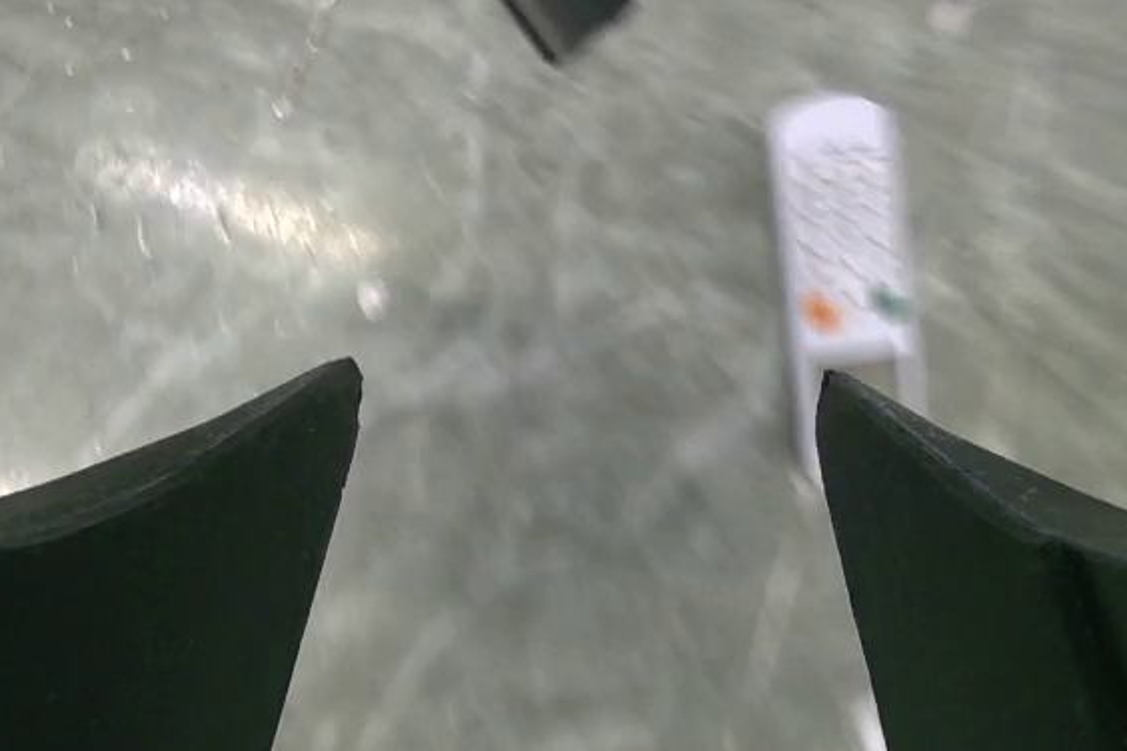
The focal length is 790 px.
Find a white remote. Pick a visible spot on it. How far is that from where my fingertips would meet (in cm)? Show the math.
Where the fingertips would meet: at (587, 385), depth ≈ 14.9 cm
White remote: at (832, 142), depth ≈ 28.0 cm
Forward = object depth - fingertip depth = 28.0 - 14.9 = 13.1 cm
Right of the fingertips ≈ 8.2 cm
Down from the fingertips ≈ -7.1 cm
Total distance = √(forward² + right² + down²) = √(13.1² + 8.2² + (-7.1)²) = 17.0 cm
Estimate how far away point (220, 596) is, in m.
0.098
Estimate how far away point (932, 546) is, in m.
0.095
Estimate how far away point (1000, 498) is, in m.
0.086
